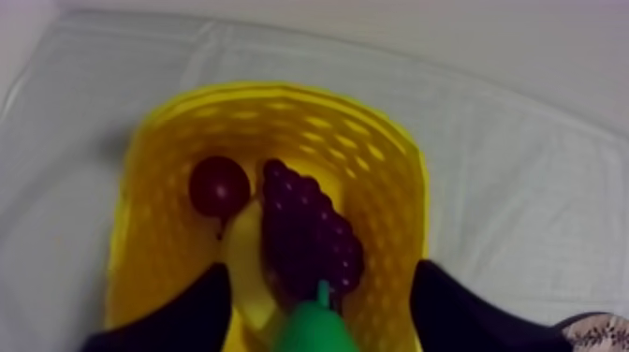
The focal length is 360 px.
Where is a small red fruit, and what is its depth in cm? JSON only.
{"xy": [217, 186], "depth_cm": 28.7}
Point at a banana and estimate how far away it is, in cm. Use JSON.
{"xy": [245, 256], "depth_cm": 27.8}
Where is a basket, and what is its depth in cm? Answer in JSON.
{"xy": [393, 187], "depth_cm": 25.2}
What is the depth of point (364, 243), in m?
0.278
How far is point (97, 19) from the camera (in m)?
0.366
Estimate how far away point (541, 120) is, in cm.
37.7
